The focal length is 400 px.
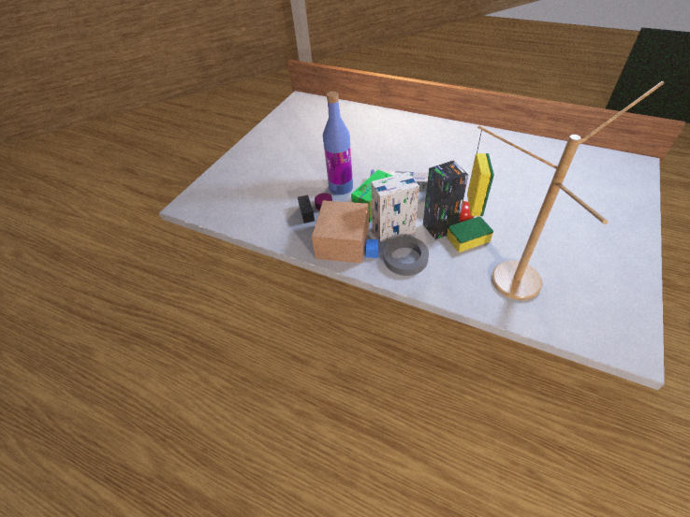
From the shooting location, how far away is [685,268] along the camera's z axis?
2105 millimetres

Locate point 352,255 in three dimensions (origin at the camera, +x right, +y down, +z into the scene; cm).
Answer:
(2.1, -0.9, 103.3)

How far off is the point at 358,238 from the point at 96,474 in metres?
1.523

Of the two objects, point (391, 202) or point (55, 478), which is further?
point (55, 478)

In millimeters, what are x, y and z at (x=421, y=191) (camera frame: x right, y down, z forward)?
(235, -206, 1222)

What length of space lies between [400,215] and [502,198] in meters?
0.353

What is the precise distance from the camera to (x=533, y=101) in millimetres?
1300

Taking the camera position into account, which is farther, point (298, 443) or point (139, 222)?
point (139, 222)

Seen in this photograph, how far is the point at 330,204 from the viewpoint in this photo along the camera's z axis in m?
1.080

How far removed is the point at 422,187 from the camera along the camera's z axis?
121.2 centimetres

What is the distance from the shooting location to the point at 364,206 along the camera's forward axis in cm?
106.7

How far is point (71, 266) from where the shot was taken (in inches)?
94.92

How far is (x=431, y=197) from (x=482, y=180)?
249 mm

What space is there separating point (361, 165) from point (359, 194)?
252mm

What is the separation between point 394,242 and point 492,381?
106.7cm

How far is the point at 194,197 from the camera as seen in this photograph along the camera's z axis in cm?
127.2

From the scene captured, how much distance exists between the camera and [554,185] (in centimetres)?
74.7

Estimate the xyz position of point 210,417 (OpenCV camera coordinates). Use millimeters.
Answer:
(-580, 686, 1764)

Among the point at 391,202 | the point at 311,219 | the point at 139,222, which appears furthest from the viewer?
the point at 139,222

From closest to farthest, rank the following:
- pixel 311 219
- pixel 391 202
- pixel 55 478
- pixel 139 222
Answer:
1. pixel 391 202
2. pixel 311 219
3. pixel 55 478
4. pixel 139 222

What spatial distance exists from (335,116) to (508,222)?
0.553 metres

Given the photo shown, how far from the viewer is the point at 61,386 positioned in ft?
6.262
